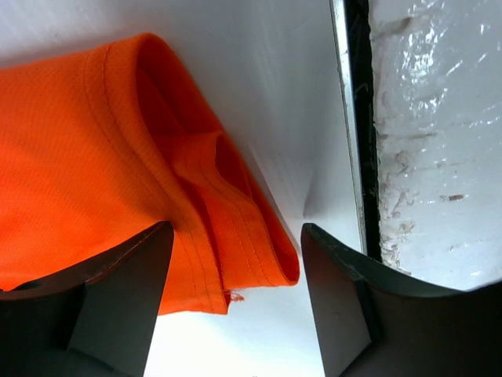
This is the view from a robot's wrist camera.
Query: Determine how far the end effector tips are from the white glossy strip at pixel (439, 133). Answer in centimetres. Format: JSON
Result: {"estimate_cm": 9.5}
